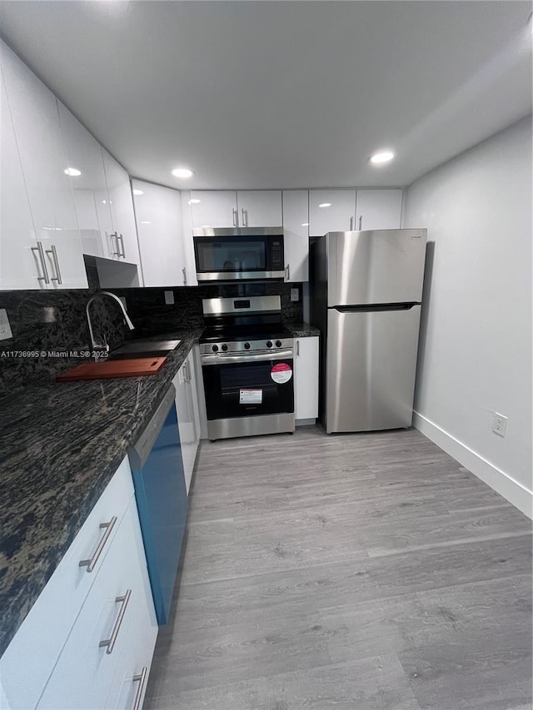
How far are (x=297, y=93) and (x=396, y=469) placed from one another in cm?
227

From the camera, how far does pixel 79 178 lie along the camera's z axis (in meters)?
1.26

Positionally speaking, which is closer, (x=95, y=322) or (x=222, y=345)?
(x=95, y=322)

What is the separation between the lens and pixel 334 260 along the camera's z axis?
6.77ft

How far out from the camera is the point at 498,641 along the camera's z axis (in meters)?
1.03

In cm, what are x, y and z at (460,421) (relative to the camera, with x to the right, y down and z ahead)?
(143, 49, 199)

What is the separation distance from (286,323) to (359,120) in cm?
169

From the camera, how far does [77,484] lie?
0.61 metres

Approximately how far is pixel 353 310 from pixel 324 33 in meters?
1.57

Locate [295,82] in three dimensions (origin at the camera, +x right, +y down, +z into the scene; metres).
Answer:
(0.12, -1.11, 1.10)

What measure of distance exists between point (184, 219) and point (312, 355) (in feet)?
5.23

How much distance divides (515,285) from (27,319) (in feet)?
8.44

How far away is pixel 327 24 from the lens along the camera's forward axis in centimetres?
85

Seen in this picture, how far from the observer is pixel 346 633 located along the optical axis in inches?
41.8

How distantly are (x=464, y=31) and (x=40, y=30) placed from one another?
4.46 ft

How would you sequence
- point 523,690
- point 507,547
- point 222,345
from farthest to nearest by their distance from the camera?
point 222,345 → point 507,547 → point 523,690

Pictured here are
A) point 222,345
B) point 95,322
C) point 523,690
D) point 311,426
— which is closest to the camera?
point 523,690

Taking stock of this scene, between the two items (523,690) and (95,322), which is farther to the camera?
(95,322)

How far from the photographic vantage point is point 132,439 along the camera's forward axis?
33.3 inches

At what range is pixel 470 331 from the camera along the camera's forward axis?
6.05 feet

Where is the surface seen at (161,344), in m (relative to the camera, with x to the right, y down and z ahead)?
(-0.81, -0.08, 2.06)

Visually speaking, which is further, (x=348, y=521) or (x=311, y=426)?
(x=311, y=426)

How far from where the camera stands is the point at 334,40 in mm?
905
